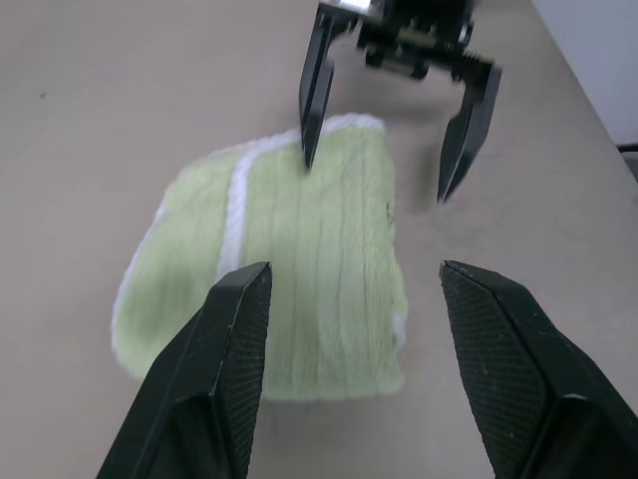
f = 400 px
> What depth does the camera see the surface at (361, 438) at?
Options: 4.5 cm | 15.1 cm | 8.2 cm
15.1 cm
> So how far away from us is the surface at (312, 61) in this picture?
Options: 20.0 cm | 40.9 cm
20.0 cm
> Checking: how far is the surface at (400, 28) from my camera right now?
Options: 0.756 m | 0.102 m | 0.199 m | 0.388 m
0.199 m
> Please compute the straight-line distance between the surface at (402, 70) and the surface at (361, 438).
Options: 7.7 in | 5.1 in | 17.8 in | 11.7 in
7.7 in
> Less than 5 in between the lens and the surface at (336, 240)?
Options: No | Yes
No
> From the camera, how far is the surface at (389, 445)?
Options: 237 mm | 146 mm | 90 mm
146 mm
